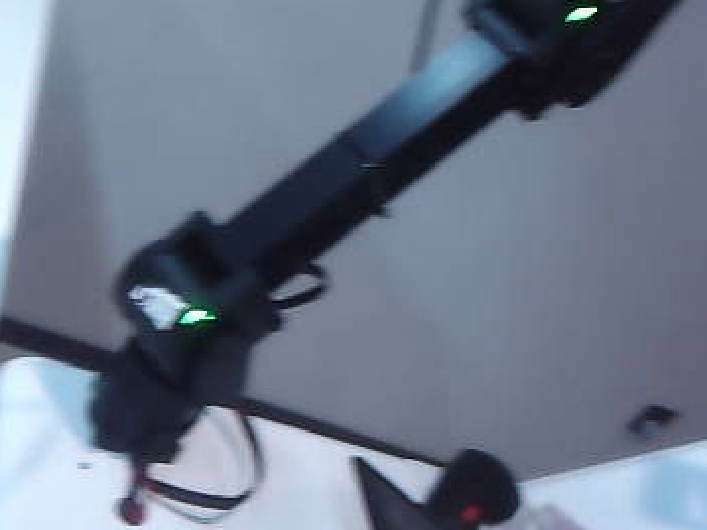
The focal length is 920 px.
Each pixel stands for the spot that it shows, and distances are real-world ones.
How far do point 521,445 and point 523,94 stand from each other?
145.7 centimetres

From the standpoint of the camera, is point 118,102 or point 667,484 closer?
point 667,484

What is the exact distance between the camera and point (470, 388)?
1.733 m

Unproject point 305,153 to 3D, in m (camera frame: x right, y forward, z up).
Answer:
(-0.070, 1.352, 0.165)

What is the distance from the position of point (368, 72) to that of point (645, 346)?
796 mm

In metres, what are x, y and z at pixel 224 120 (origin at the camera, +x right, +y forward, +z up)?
(-0.182, 1.288, 0.204)

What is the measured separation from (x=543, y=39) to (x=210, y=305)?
0.723 feet

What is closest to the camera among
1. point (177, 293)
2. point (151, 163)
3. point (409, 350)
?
point (177, 293)

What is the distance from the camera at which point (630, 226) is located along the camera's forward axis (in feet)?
5.015

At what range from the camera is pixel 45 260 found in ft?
4.524

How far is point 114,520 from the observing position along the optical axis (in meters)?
0.499

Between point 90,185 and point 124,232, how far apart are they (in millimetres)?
100

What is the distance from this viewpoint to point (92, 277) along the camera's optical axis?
1.416 m

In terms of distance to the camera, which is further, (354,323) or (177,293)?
(354,323)

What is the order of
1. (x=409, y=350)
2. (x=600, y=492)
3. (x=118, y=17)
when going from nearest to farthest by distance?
1. (x=600, y=492)
2. (x=118, y=17)
3. (x=409, y=350)

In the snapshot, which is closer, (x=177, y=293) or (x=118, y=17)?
(x=177, y=293)

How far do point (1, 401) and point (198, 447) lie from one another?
5.03 inches

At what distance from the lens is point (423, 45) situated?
1278mm

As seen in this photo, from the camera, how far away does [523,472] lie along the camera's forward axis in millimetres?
1943

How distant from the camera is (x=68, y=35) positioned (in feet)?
3.816

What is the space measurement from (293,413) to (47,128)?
27.63 inches

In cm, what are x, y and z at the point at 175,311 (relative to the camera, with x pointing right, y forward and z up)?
(-9.1, 46.8, -2.4)

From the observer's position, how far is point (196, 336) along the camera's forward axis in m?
0.471
